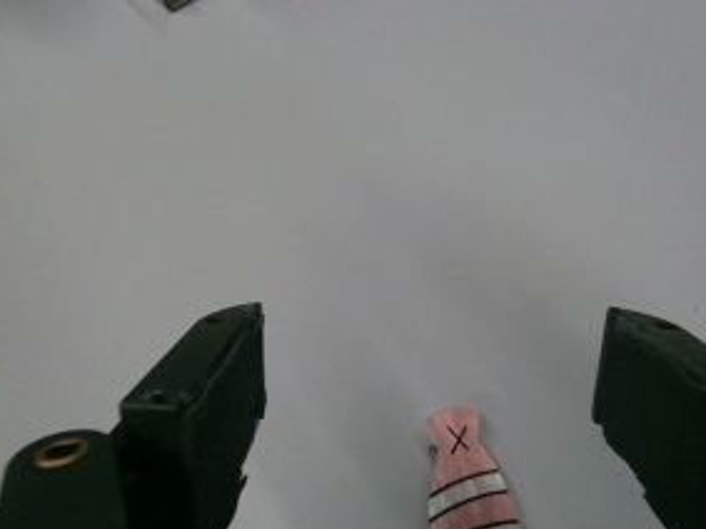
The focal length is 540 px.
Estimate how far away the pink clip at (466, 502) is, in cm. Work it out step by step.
Real size ~ 2.2 cm
Endpoints: (430, 502), (515, 502)
Size in pixels = 515 - 430 = 85 px
Distance = focal length * real size / size in pixels = 540 * 2.2 / 85 = 14.0 cm
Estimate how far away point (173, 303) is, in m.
0.184
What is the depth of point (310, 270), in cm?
18.5
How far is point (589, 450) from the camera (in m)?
0.145
